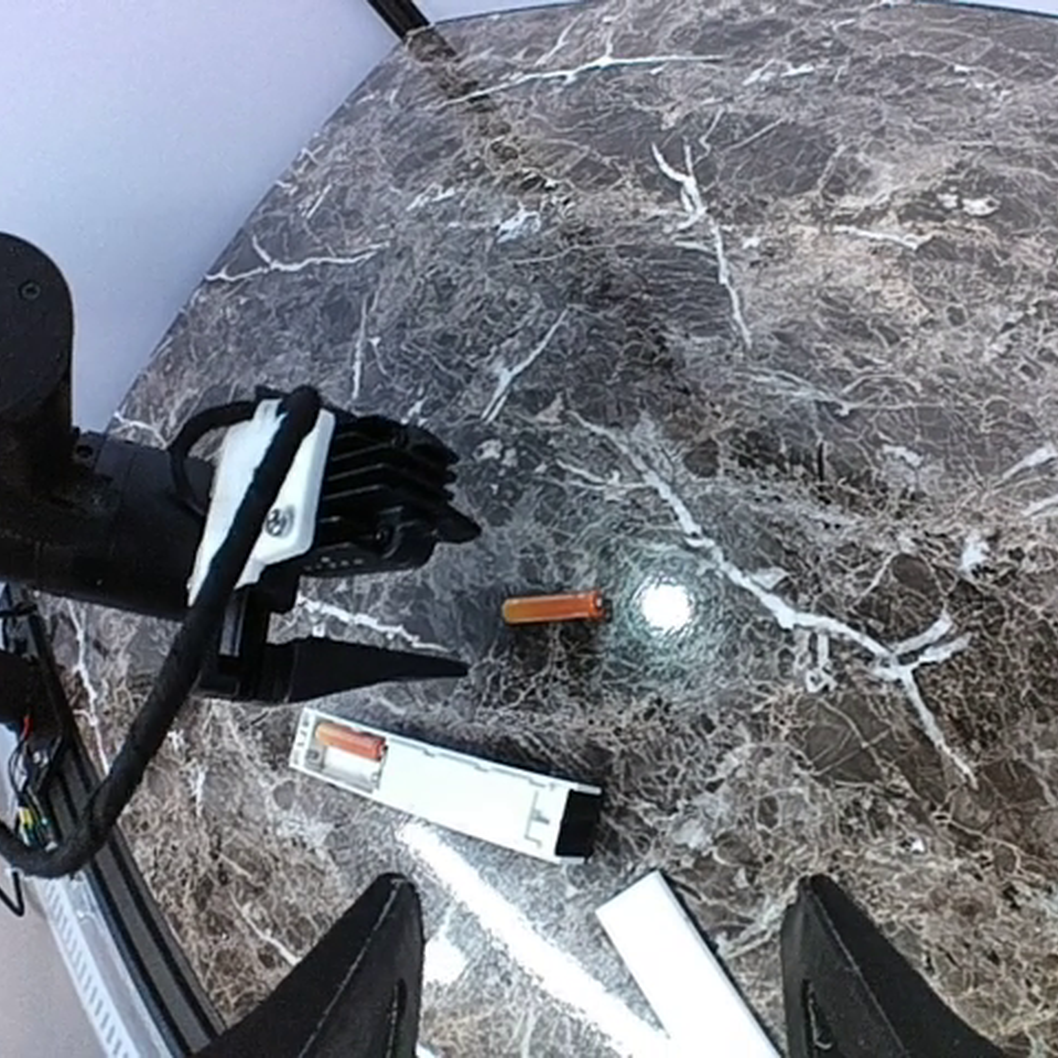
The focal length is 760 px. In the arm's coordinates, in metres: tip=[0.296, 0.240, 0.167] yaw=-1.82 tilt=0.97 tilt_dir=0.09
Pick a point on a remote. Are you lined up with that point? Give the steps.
Remote: pixel (448, 787)
Where the gripper would land if lowered vertically: (819, 880)
Gap right in the picture ≈ -0.132 m
Gap up in the picture ≈ 0.037 m
Picture right, in the arm's axes = (cos(yaw), sin(yaw)) = (cos(-1.82), sin(-1.82)) = (-0.247, -0.969)
Picture up, in the arm's axes = (-sin(yaw), cos(yaw)) = (0.969, -0.247)
Move = gap right × picture right + gap up × picture up = -0.132 × (-0.247, -0.969) + 0.037 × (0.969, -0.247) = (0.068, 0.119) m
Goal = tip + move = (0.296, 0.240) + (0.068, 0.119) = (0.364, 0.359) m
Length of the move = √(0.068² + 0.119²) = 0.137 m
Lined up (within 0.02 m)? 0.137 ≥ 0.02, so no
